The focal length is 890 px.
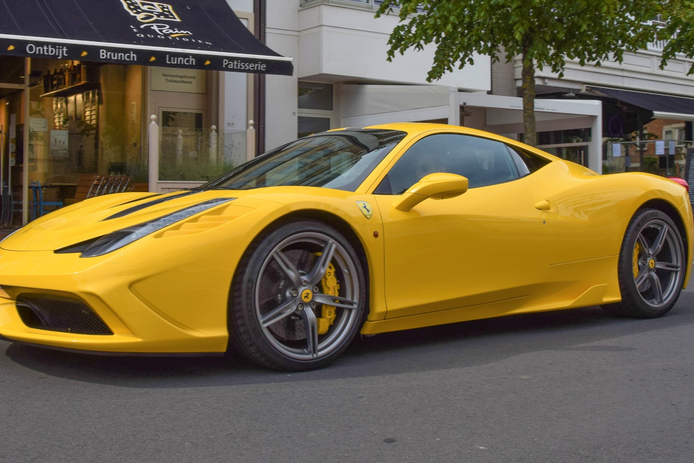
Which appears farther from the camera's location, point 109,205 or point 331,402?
point 109,205

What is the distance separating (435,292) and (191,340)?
56.8 inches

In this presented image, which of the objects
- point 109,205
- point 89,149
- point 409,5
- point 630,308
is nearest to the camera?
point 109,205

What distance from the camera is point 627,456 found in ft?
10.3

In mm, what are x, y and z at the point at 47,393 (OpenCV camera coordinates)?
(-1282, 694, 3784)

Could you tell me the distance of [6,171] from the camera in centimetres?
1553

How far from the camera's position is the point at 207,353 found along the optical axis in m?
4.02

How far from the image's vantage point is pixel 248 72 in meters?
14.3

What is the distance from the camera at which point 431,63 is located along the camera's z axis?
62.3 ft

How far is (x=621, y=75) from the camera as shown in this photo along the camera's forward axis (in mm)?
23880

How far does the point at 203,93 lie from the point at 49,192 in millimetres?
3437

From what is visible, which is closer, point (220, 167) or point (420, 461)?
point (420, 461)

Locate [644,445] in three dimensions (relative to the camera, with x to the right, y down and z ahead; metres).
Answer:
(1.08, 0.78, 3.28)

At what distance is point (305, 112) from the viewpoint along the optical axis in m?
18.5

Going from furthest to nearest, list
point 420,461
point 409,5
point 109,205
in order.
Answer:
point 409,5
point 109,205
point 420,461

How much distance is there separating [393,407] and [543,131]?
15.7 m

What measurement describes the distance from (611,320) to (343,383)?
266 cm

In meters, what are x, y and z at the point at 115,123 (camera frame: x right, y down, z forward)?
(-4.05, -1.90, 15.45)

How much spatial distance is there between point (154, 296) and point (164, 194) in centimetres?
135

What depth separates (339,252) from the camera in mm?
4389

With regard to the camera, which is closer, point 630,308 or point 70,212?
point 70,212

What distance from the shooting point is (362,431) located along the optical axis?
3.37m

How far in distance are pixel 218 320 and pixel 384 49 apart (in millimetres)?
14953
